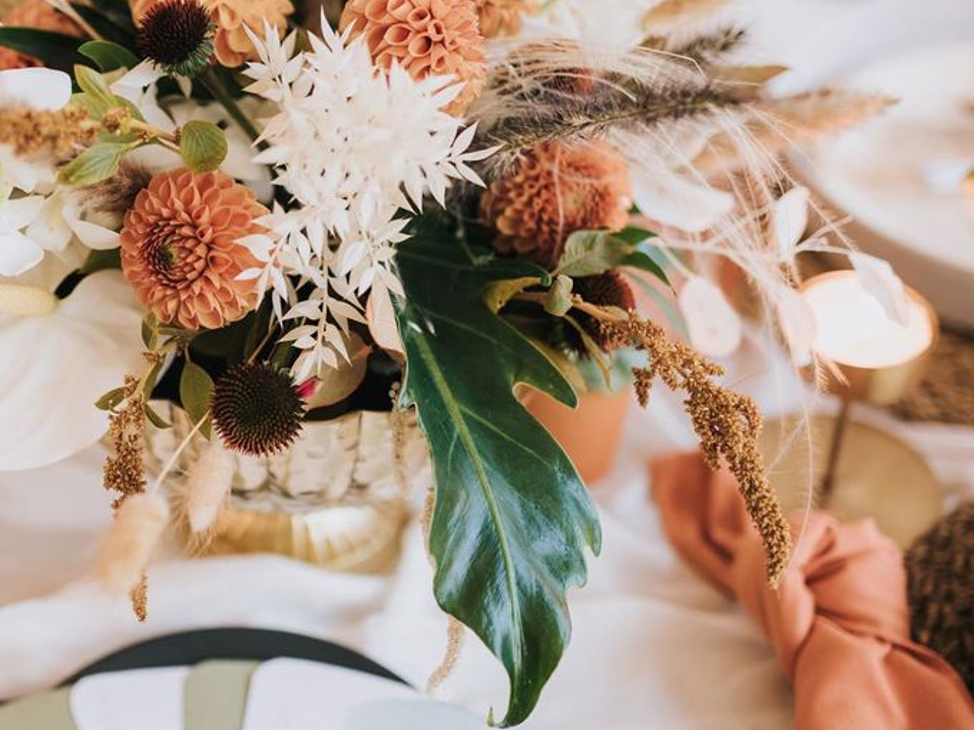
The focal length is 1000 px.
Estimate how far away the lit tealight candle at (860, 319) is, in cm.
50.3
